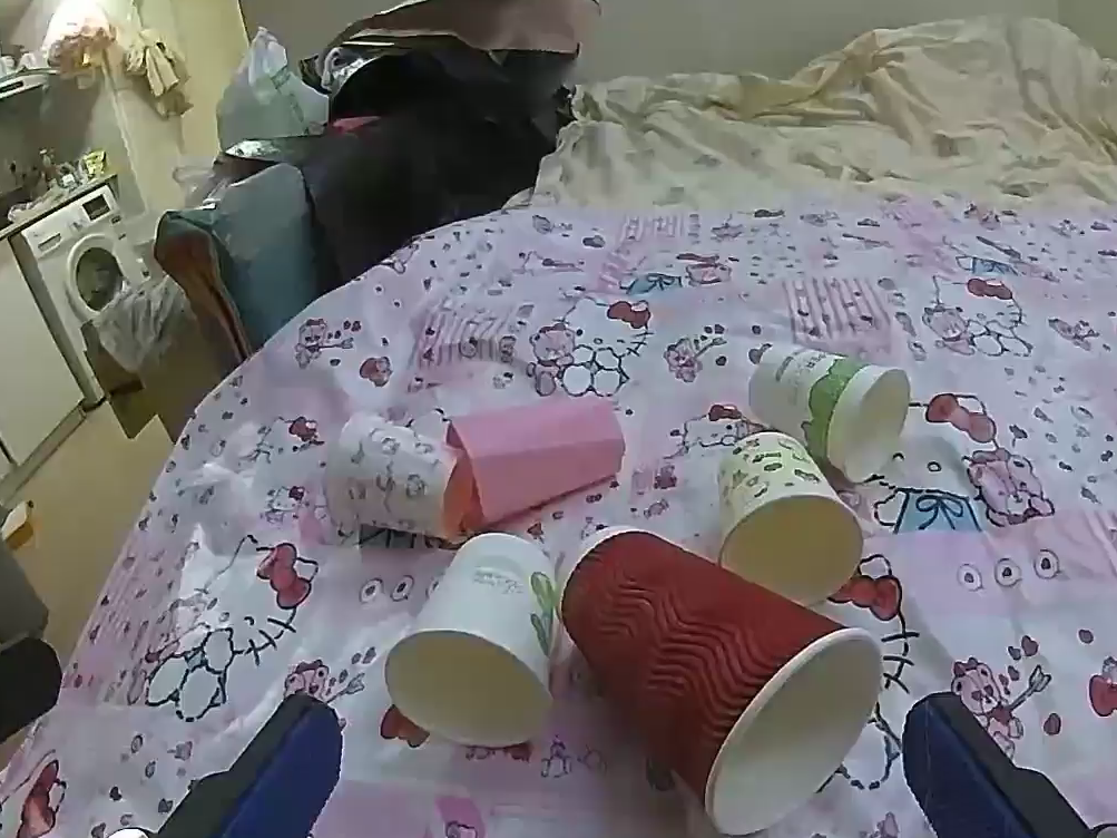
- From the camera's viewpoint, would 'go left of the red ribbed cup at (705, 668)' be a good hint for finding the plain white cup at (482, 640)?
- yes
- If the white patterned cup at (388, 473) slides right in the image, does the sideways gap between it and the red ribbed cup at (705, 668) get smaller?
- yes
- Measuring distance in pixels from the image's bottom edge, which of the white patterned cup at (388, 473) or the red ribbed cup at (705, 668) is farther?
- the white patterned cup
